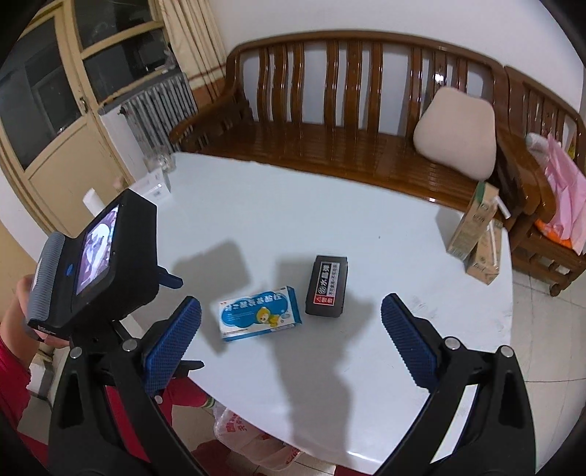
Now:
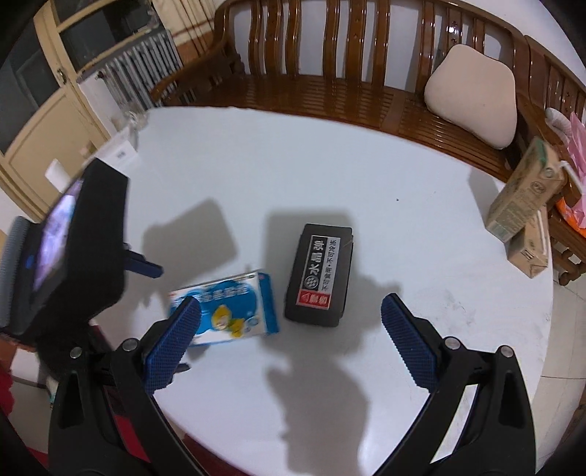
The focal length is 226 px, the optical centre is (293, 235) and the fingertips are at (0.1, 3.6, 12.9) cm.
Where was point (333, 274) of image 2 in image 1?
[336, 285]
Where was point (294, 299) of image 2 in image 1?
[312, 300]
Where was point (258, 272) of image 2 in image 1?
[287, 286]
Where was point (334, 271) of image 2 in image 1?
[336, 283]
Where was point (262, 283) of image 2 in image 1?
[290, 292]
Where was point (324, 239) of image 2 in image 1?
[329, 264]
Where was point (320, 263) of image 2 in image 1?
[327, 279]
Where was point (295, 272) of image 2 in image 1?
[311, 284]
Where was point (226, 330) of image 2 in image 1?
[266, 322]
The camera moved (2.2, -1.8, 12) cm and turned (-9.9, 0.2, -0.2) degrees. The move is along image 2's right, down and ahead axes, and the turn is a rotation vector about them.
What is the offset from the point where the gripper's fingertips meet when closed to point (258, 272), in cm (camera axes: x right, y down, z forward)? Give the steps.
In image 1: (287, 286)
Lens distortion: small
With the camera's turn undone = (287, 286) rotated by (9.9, -0.2, 0.2) degrees = (286, 246)
Parallax in x = 286 - 258 = 28 px
Pixels from centre = 286 - 293 = -7 px
Depth = (focal length × move right - pixels from centre × move ahead) / parallax = (226 × 2.2 - (-7) × 12) / 28 = (497.2 - (-84)) / 28 = 581.2 / 28 = 20.8 cm
Right of the camera = (x - centre x) × depth / focal length = (258 - 293) × 20.8 / 226 = -3.2 cm
Down from the camera = (y - centre y) × depth / focal length = (272 - 235) × 20.8 / 226 = 3.4 cm
Offset = (right, down, depth) - fingertips = (-3.2, 3.4, 20.8) - (0.1, 3.6, 12.9) = (-3.3, -0.2, 7.9) cm
Between the fingers? no
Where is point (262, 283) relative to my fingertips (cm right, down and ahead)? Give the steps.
In image 1: (290, 292)
Lens distortion: small
With the camera's turn undone = (290, 292) rotated by (9.9, -0.2, 0.2) degrees = (289, 252)
Parallax in y = 252 - 283 = -31 px
Pixels from centre = 252 - 235 = 17 px
Depth = (focal length × move down - pixels from centre × move ahead) / parallax = (226 × (-1.8) - 17 × 12) / (-31) = (-406.8 - 204) / (-31) = -610.8 / (-31) = 19.7 cm
Right of the camera ≈ -2.8 cm
Down from the camera ≈ 4.3 cm
Offset = (right, down, depth) - fingertips = (-2.8, 4.3, 19.7) - (0.1, 3.6, 12.9) = (-2.9, 0.7, 6.8) cm
Between the fingers? no
